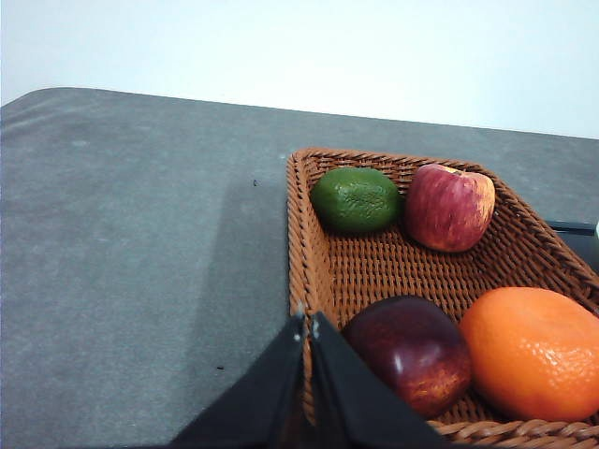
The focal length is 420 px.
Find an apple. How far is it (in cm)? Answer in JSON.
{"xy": [450, 201], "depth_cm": 33.4}
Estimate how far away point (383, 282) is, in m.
0.33
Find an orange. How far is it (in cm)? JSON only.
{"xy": [531, 337], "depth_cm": 21.3}
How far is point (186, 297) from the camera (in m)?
0.30
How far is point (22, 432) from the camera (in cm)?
21.0
